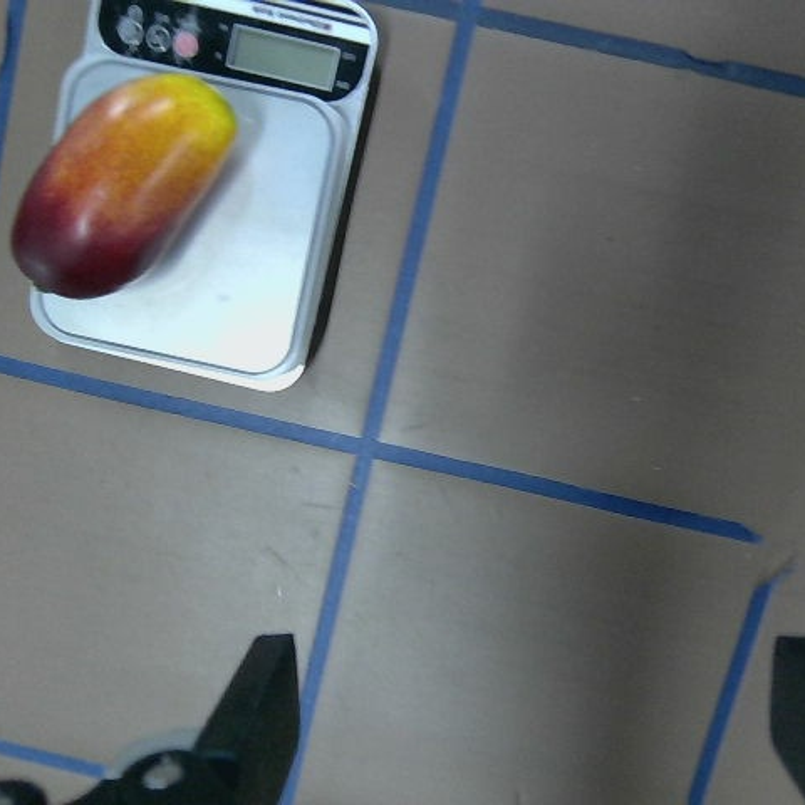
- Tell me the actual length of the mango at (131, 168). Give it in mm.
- 121 mm
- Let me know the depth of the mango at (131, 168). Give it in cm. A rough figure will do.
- 34 cm
